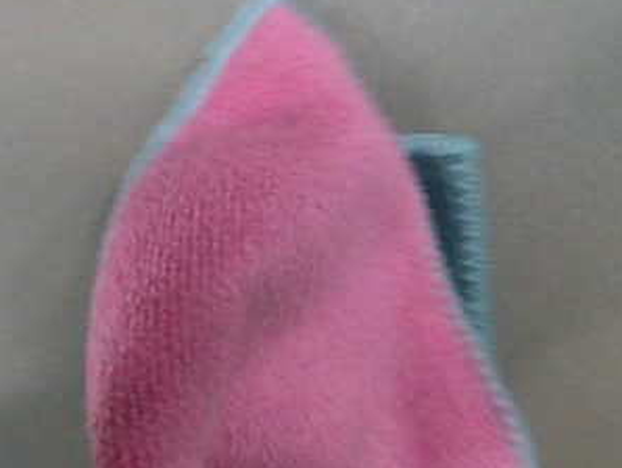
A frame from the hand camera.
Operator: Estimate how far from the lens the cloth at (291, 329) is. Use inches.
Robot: 6.6 in
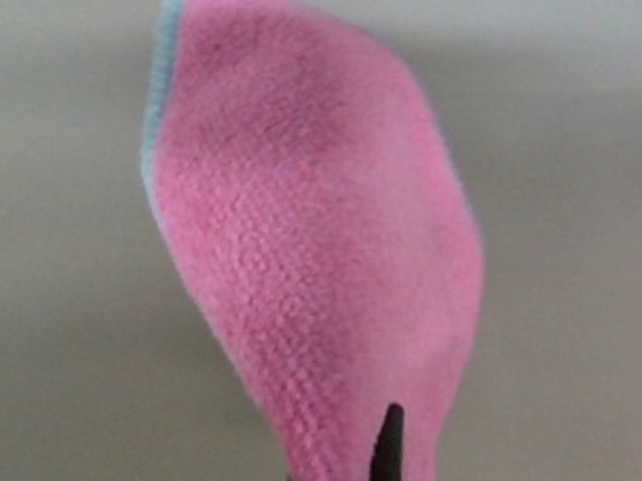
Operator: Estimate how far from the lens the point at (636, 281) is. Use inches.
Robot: 15.2 in
